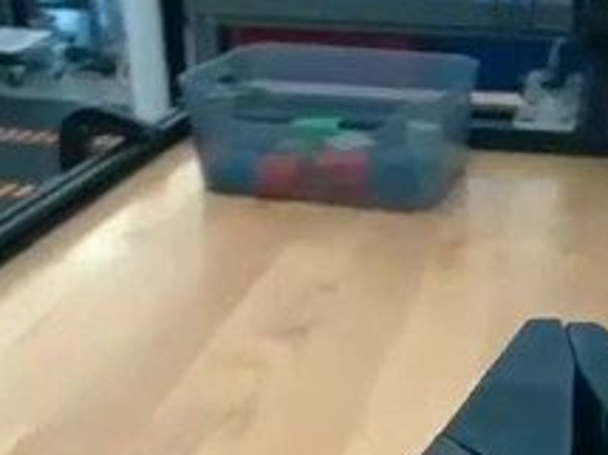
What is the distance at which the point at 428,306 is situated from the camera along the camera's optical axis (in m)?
0.511

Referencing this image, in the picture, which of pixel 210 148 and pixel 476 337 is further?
pixel 210 148

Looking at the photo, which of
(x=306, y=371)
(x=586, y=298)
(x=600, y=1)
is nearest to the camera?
(x=306, y=371)

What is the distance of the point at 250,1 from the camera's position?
8.184 ft

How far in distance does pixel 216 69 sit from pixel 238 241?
0.559 ft

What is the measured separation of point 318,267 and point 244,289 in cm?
4.9

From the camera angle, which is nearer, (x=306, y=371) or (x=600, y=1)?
(x=306, y=371)

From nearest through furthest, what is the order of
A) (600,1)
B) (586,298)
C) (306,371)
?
1. (306,371)
2. (586,298)
3. (600,1)

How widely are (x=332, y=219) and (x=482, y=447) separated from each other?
22.13 inches

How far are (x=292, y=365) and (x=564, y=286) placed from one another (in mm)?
169

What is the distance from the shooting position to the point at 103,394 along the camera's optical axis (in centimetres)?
45.6

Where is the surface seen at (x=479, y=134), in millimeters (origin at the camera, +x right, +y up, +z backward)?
(147, 78, -753)

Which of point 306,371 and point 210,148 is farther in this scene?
point 210,148

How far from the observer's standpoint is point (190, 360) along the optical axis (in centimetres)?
47.7

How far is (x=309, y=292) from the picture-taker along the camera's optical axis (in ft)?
1.761

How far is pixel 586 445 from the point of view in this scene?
8.3cm

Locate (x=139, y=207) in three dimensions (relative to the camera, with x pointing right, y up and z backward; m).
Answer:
(-0.111, 0.014, -0.676)

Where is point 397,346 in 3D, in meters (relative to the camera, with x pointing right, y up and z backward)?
(0.049, -0.061, -0.474)

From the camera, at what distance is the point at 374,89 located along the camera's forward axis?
2.428ft

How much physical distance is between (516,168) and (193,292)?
0.293m

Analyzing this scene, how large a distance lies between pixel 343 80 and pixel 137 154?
172 mm

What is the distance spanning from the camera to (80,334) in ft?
1.676

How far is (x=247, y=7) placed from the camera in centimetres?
249.9
